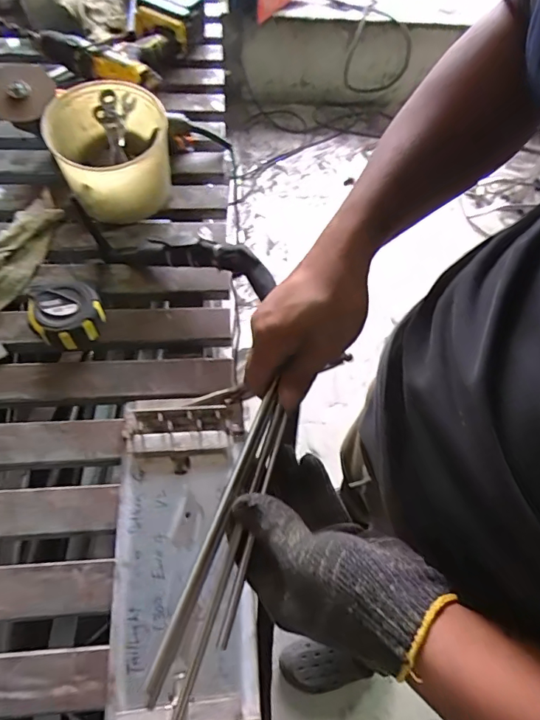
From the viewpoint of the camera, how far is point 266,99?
1942mm

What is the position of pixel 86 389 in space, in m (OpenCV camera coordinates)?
(-0.218, 0.035, 0.568)

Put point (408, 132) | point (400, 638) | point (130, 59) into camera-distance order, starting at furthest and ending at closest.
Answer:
point (130, 59) → point (408, 132) → point (400, 638)

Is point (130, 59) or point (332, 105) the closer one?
point (130, 59)

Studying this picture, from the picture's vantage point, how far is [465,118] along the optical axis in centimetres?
35.8

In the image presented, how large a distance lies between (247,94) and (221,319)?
188.9 cm

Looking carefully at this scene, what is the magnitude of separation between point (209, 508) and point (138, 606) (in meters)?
0.113

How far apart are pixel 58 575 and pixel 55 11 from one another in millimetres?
937

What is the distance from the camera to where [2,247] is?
626 mm

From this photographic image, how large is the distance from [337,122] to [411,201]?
190.3 centimetres

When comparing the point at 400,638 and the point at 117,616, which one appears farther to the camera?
the point at 117,616

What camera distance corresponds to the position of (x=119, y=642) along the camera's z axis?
455 mm

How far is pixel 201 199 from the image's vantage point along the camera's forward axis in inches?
28.51

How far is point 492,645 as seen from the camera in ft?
0.908

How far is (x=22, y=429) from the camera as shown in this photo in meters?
0.538

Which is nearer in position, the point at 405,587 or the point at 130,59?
the point at 405,587

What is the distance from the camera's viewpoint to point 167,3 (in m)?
0.816

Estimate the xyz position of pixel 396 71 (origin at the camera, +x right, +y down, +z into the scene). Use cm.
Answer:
(52.3, -119.0, 193.7)

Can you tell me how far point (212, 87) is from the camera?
838 millimetres

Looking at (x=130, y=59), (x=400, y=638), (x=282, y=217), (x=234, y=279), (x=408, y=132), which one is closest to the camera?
(x=400, y=638)

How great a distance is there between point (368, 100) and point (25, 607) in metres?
2.197

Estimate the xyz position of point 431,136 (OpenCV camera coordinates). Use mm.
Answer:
(124, -173, 362)

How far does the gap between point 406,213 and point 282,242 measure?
147.5 cm
